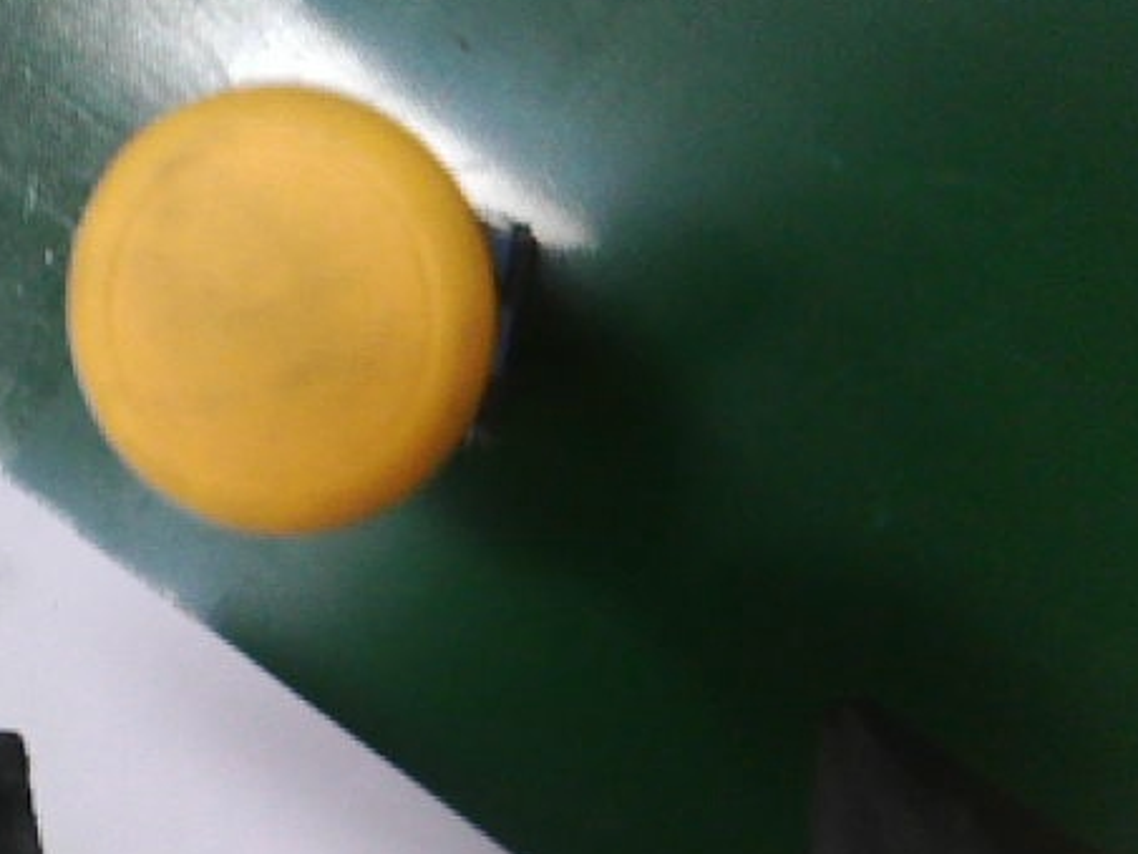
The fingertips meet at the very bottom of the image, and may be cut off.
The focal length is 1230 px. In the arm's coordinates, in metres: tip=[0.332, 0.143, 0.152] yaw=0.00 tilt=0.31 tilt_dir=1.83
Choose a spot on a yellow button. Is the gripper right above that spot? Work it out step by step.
Yellow button: pixel (283, 323)
Where the gripper would land: (467, 666)
Error right in the picture ≈ -0.011 m
Error up in the picture ≈ 0.046 m
Picture right, in the arm's axes = (cos(yaw), sin(yaw)) = (cos(0.00), sin(0.00)) = (1.000, 0.000)
Picture up, in the arm's axes = (-sin(yaw), cos(yaw)) = (0.000, 1.000)
Move = error right * picture right + error up * picture up = -0.011 * (1.000, 0.000) + 0.046 * (0.000, 1.000) = (-0.011, 0.046) m
Goal = tip + move = (0.332, 0.143) + (-0.011, 0.046) = (0.321, 0.189) m
Length of the move = sqrt((-0.011)^2 + 0.046^2) = 0.047 m
Lined up (within 0.02 m)? 0.047 >= 0.02, so no
